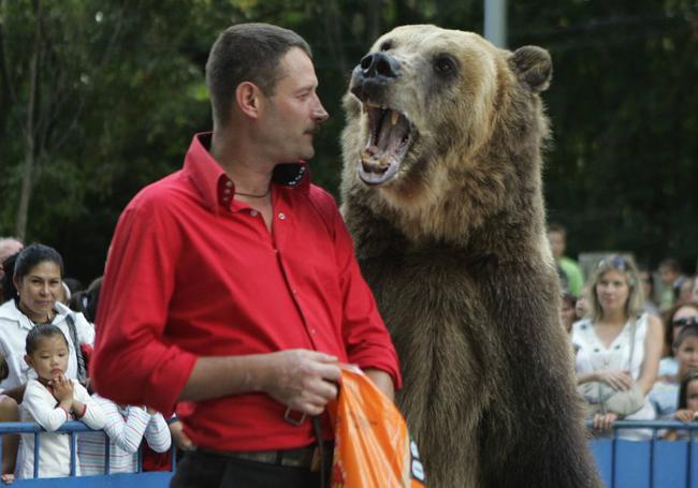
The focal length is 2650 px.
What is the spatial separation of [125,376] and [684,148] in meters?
41.4

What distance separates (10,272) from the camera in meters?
14.7

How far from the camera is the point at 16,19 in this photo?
32750mm

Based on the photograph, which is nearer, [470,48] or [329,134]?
[470,48]

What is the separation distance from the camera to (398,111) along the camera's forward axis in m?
8.40

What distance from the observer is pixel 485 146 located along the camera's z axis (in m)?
8.71

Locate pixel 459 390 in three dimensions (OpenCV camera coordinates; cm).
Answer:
(35, 46, 835)

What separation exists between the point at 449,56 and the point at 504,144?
38 cm

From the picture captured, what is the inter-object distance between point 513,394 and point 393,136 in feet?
3.06

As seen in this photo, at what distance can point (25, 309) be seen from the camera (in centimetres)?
1366

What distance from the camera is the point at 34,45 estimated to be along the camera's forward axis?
32437 mm

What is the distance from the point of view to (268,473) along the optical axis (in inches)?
267

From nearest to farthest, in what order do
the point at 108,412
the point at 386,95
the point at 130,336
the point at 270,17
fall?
the point at 130,336, the point at 386,95, the point at 108,412, the point at 270,17

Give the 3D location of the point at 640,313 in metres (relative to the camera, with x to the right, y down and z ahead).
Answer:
(1.85, 0.44, 16.81)

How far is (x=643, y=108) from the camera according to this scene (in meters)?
45.9

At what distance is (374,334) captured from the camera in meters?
7.35

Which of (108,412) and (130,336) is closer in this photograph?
(130,336)

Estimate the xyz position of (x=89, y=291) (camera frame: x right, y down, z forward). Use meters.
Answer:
(-1.61, 0.29, 16.52)

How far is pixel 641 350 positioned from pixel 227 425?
958 centimetres

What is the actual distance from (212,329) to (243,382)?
24cm

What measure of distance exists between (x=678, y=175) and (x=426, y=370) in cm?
3971

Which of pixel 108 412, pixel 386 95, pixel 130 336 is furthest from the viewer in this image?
pixel 108 412
